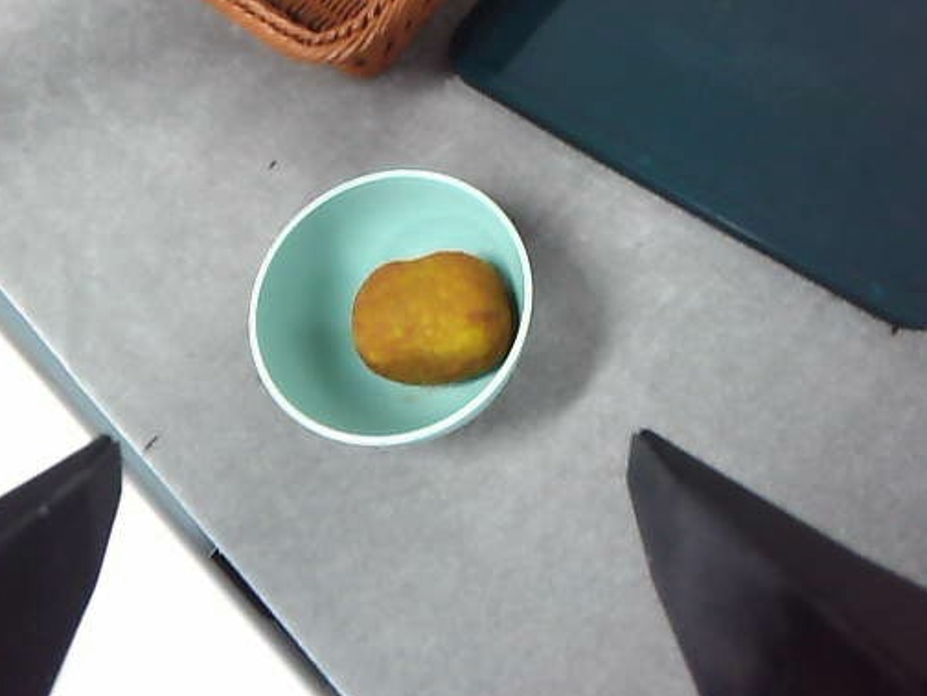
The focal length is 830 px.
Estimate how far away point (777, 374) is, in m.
0.337
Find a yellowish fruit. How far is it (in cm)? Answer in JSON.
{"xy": [434, 313], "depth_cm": 34.0}
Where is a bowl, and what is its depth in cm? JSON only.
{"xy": [324, 317], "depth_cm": 38.6}
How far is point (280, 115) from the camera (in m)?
0.468
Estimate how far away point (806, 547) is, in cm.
8.6
